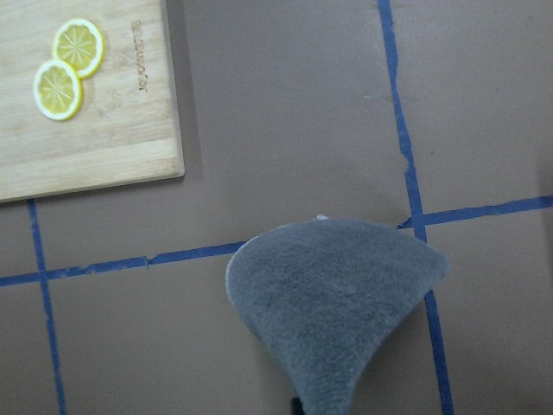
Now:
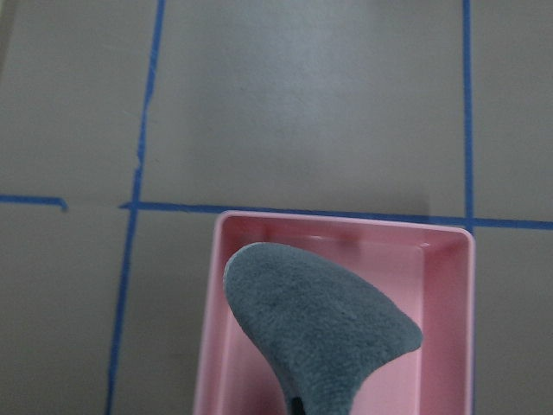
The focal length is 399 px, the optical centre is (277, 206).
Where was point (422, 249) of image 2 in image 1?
out of view
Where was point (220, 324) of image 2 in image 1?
out of view
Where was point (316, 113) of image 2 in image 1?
out of view
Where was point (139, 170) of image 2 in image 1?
[411, 173]
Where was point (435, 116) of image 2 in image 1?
out of view
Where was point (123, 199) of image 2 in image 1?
[399, 215]
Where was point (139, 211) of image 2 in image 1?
[427, 227]
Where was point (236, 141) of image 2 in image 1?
[543, 96]
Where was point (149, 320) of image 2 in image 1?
[481, 367]
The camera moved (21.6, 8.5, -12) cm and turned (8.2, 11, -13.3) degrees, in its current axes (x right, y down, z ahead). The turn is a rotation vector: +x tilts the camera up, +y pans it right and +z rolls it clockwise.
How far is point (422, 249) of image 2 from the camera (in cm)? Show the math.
In image 1: out of view, so can't triangulate
Estimated depth ≈ 47.0 cm
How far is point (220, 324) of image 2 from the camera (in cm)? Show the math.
In image 1: out of view, so can't triangulate
Estimated depth ≈ 41.1 cm
